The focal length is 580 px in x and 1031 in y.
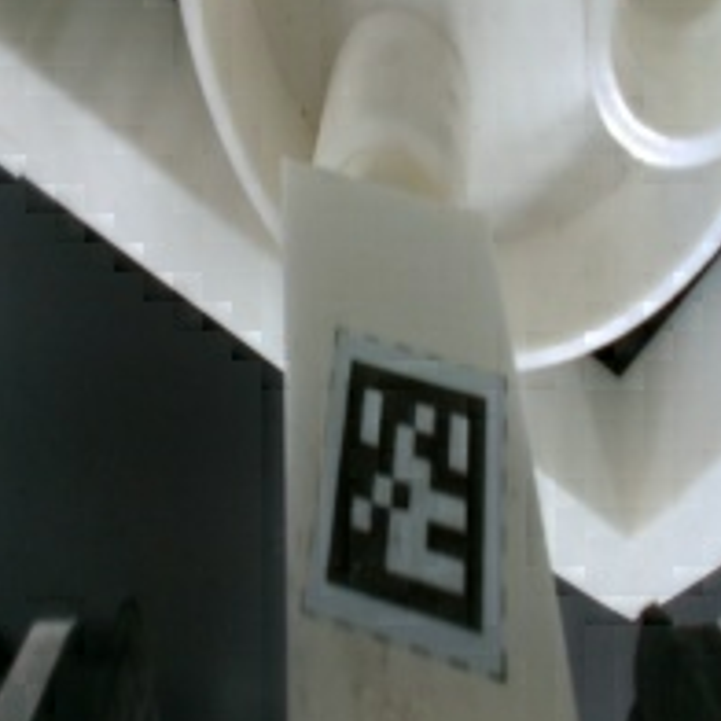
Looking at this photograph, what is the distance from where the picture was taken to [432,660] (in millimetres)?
69

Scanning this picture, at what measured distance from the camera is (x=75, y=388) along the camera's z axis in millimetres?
224

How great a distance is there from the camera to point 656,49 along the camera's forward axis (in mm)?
101

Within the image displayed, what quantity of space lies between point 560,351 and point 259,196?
0.064 metres

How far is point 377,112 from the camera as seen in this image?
108 millimetres

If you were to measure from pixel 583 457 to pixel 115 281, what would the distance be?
0.146 m

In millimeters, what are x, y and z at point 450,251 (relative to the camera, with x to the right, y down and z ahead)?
(14, -10, 91)

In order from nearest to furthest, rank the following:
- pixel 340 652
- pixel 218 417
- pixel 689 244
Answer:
1. pixel 340 652
2. pixel 689 244
3. pixel 218 417

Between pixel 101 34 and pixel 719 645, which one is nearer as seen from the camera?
pixel 719 645

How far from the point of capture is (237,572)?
26.9cm

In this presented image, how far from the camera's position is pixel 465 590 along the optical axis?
7.2 centimetres

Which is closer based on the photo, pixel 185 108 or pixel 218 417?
pixel 185 108

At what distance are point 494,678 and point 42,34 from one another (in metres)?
0.111

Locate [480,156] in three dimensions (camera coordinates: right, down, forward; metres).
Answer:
(0.027, -0.026, 0.130)

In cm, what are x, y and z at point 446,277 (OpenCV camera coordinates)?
(1.3, -0.7, 8.9)

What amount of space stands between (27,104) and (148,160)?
2.5 centimetres

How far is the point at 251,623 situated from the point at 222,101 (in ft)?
0.697

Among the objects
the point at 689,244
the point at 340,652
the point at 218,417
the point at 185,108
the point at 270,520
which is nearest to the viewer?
the point at 340,652

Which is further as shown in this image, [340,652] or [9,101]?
[9,101]

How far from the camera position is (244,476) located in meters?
0.230

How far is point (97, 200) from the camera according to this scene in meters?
0.128

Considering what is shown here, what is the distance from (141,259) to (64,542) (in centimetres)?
19.6

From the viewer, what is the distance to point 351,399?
80mm
